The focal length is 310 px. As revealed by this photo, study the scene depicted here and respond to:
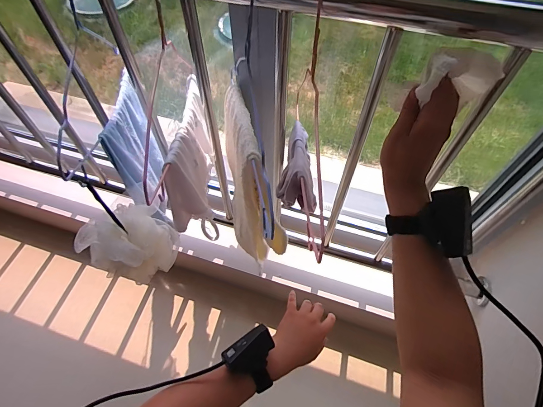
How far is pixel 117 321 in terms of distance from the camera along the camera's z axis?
934mm

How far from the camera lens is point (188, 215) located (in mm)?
503

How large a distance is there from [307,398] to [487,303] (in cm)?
50.8

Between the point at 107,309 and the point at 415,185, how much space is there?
967mm

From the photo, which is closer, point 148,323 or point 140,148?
point 140,148

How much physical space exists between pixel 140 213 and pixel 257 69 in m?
0.316

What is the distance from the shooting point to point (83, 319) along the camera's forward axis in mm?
942

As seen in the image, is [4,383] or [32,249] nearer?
[32,249]

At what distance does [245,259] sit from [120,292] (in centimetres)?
45.1

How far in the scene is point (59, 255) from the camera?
3.471 feet

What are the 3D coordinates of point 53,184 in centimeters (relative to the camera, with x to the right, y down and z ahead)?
(-101.7, -9.0, 144.4)

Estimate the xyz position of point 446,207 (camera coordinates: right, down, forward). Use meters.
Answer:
(0.174, 0.004, 0.308)

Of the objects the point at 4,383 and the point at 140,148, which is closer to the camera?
the point at 140,148

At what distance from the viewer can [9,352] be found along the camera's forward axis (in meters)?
1.257

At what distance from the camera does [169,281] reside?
987 mm

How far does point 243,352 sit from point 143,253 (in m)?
0.230

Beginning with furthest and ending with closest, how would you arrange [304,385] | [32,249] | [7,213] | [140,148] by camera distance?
[7,213] > [32,249] > [304,385] > [140,148]

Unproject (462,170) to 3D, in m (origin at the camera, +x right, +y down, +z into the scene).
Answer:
(1.355, -0.233, 2.198)

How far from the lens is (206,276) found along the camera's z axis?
0.994 metres

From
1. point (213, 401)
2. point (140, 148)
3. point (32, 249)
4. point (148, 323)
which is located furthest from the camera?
point (32, 249)

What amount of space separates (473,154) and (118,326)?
2.643 meters

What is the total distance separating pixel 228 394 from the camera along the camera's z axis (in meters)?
0.411

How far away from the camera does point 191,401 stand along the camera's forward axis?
38.7 centimetres
